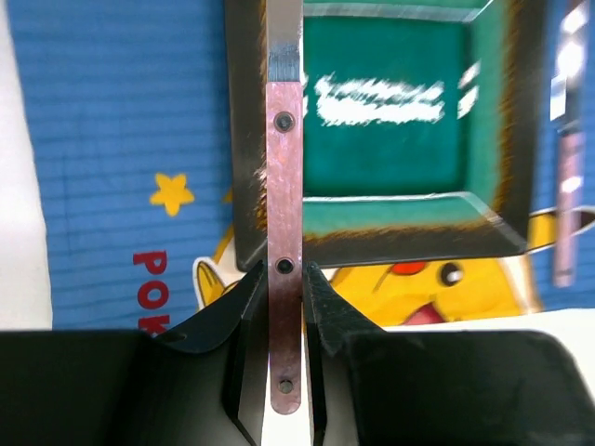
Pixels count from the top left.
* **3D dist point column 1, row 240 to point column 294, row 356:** 22cm
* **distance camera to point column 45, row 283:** 24cm
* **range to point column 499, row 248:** 25cm
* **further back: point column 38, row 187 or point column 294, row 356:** Point column 38, row 187
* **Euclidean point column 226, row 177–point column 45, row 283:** 14cm
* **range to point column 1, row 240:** 23cm
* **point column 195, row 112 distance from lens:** 23cm
